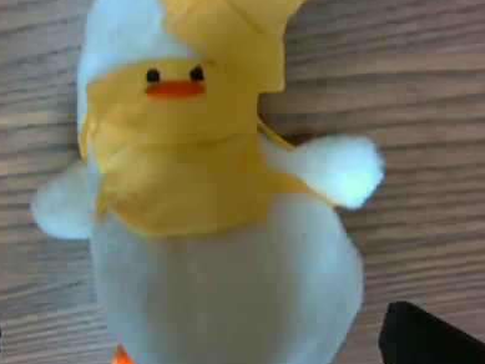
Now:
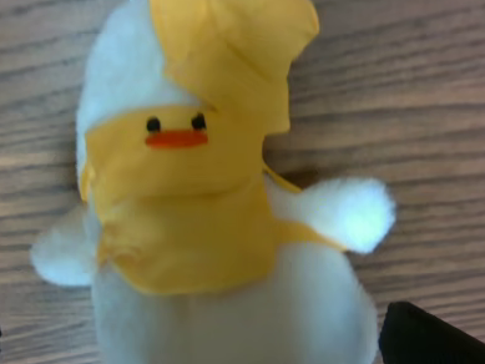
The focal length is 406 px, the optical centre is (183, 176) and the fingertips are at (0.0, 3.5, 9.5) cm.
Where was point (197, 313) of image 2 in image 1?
[193, 253]
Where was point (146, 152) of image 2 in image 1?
[146, 101]
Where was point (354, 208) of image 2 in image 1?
[345, 164]
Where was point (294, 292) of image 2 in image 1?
[286, 237]
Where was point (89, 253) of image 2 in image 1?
[88, 206]
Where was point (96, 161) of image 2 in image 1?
[97, 111]
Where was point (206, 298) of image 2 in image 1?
[202, 239]
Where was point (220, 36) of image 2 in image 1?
out of view
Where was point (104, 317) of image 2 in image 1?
[102, 264]
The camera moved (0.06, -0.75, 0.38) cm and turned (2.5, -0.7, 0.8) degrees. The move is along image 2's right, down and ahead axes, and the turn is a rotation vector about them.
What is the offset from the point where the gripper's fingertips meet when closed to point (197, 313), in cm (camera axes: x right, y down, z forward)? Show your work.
Same point in image 1: (193, 253)
Lens distortion: small
Without the rotation = (193, 253) rotated by (-2.5, 0.7, -0.8) degrees = (199, 271)
Parallax in y = 271 - 313 = -42 px
Pixels from centre = 271 - 176 = 95 px
Depth = (focal length * move down - pixels from centre * move ahead) / parallax = (406 * (-0.75) - 95 * 0.38) / (-42) = (-304.5 - 36.1) / (-42) = -340.6 / (-42) = 8.1 cm
Right of the camera = (x - centre x) * depth / focal length = (197 - 183) * 8.1 / 406 = 0.3 cm
Down from the camera = (y - centre y) * depth / focal length = (313 - 176) * 8.1 / 406 = 2.7 cm
Offset = (right, down, depth) - fingertips = (0.3, 2.7, 8.1) - (0.0, 3.5, 9.5) = (0.3, -0.8, -1.4) cm
Between the fingers? maybe
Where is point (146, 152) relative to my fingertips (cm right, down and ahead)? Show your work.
Same point in image 1: (146, 101)
Lens distortion: small
Without the rotation = (146, 101) rotated by (-2.5, 0.7, -0.8) degrees = (150, 120)
Parallax in y = 120 - 152 = -32 px
Pixels from centre = 120 - 176 = -56 px
Depth = (focal length * move down - pixels from centre * move ahead) / parallax = (406 * (-0.75) - (-56) * 0.38) / (-32) = (-304.5 - (-21.28)) / (-32) = -283.22 / (-32) = 8.9 cm
Right of the camera = (x - centre x) * depth / focal length = (146 - 183) * 8.9 / 406 = -0.8 cm
Down from the camera = (y - centre y) * depth / focal length = (152 - 176) * 8.9 / 406 = -0.5 cm
Offset = (right, down, depth) - fingertips = (-0.8, -0.5, 8.9) - (0.0, 3.5, 9.5) = (-0.8, -4.0, -0.6) cm
Between the fingers? no
